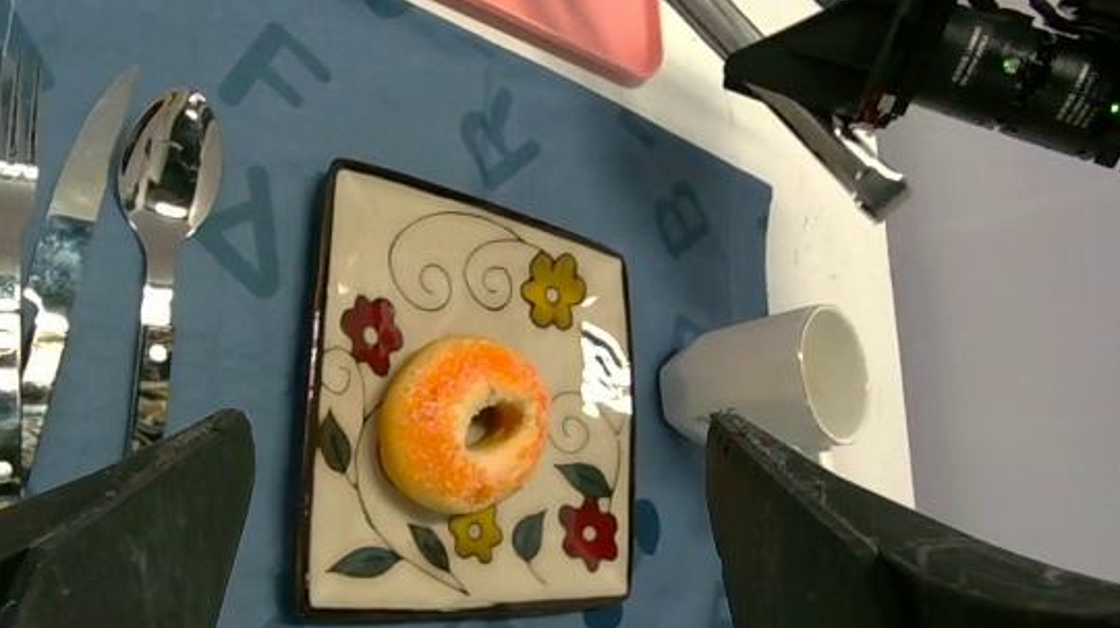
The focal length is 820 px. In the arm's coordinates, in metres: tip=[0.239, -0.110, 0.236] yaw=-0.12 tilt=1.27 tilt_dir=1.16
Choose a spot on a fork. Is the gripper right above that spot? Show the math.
Fork: at (1, 249)
Where the gripper would land: (97, 497)
Error right in the picture ≈ -0.046 m
Error up in the picture ≈ 0.088 m
Picture right, in the arm's axes = (cos(yaw), sin(yaw)) = (cos(-0.12), sin(-0.12)) = (0.993, -0.120)
Picture up, in the arm's axes = (-sin(yaw), cos(yaw)) = (0.120, 0.993)
Move = error right × picture right + error up × picture up = -0.046 × (0.993, -0.120) + 0.088 × (0.120, 0.993) = (-0.035, 0.093) m
Target = tip + move = (0.239, -0.110) + (-0.035, 0.093) = (0.204, -0.017) m
Distance to move = √((-0.035)² + 0.093²) = 0.099 m
Lined up (within 0.02 m)? 0.099 ≥ 0.02, so no
